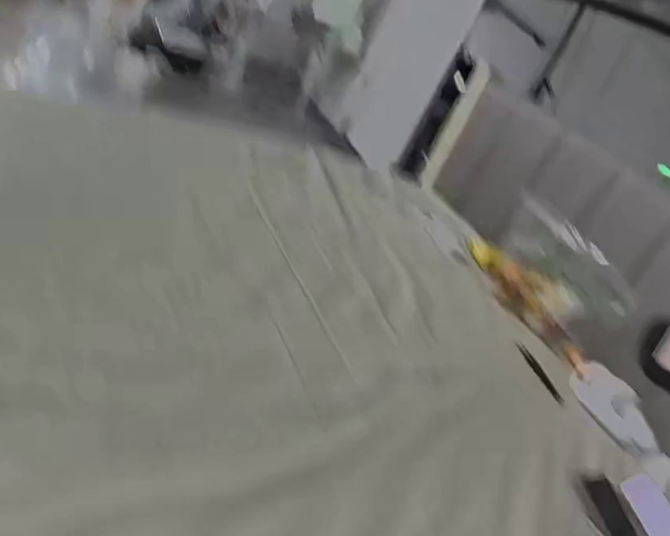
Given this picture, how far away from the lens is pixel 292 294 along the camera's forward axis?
0.528 metres

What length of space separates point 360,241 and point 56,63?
352.1cm

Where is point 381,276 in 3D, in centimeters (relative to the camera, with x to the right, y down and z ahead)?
(6.8, 1.1, 68.1)

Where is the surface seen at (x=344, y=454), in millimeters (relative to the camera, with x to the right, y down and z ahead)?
(10, 151, 354)

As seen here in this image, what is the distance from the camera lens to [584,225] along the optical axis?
859 mm

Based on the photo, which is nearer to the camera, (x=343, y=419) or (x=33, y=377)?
(x=33, y=377)

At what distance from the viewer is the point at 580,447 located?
53.8 cm

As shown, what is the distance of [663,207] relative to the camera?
2.389 ft

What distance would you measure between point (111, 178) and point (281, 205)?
0.892 feet

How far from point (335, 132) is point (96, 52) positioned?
233.6 cm

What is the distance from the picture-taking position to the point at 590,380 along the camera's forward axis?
0.653 metres

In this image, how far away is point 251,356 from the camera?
15.96 inches

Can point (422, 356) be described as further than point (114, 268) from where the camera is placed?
Yes

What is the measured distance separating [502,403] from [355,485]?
28.4 cm

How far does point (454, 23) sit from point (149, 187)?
2.651 meters

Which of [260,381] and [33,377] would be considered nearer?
[33,377]

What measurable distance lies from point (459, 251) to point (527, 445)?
20.67 inches

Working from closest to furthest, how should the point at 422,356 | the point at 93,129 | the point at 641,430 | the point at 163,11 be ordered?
the point at 422,356, the point at 641,430, the point at 93,129, the point at 163,11

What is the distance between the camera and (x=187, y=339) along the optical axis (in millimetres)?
385

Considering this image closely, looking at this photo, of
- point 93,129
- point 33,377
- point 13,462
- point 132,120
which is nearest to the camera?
point 13,462

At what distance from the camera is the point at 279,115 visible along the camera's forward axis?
3.986 m

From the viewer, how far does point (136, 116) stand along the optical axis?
86.7 centimetres

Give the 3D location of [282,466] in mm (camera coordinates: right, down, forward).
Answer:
(-37, 145, 314)
